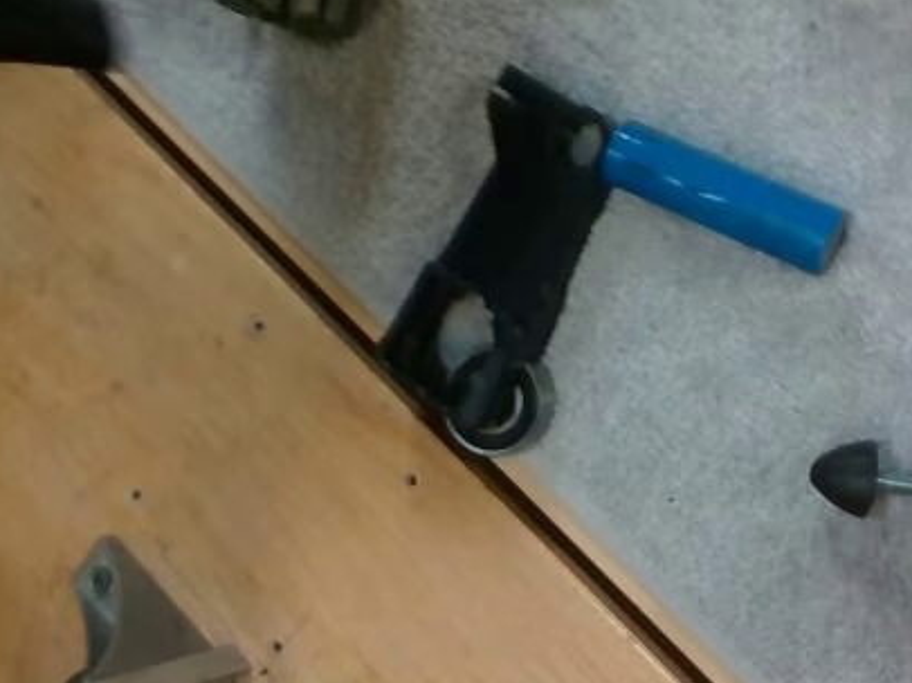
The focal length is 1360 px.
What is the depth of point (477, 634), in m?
0.39
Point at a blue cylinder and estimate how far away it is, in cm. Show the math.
Pixel: (717, 194)
Opposite edges: (608, 149), (840, 247)
Apparent span = sqrt((840 - 608)^2 + (247 - 149)^2) = 252 px
Real span ≈ 6.6 cm
Distance from the camera = focal length * real span / apparent span = 1360 * 6.6 / 252 = 35.6 cm
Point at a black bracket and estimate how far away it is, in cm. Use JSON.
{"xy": [511, 277], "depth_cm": 37.5}
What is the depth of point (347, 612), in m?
0.41
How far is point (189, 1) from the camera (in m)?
0.43
